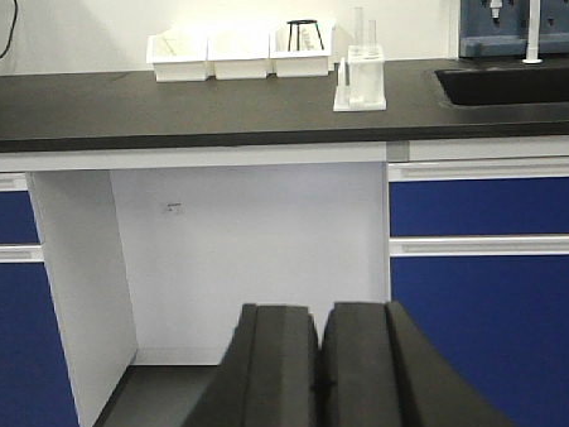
Quick one: depth of the spot at pixel (534, 302)? Maybe 113 cm.
Camera-to-rack @ (362, 82) range? About 116 cm from the camera.
Does the gap between the lens and the spot at pixel (557, 364) exceed 200 cm? Write 1 for yes and 0 for no. 0
Depth estimate for the spot at pixel (276, 246), please. It's 155 cm away.
depth of the spot at pixel (149, 409) I'd say 156 cm.
closest to cam between the spot at pixel (115, 5) and the spot at pixel (310, 240)? The spot at pixel (310, 240).
Straight-line distance, the rack @ (362, 82) to the spot at pixel (534, 302)? ~51 cm
Quick one: depth of the spot at pixel (527, 298)? Roughly 113 cm.
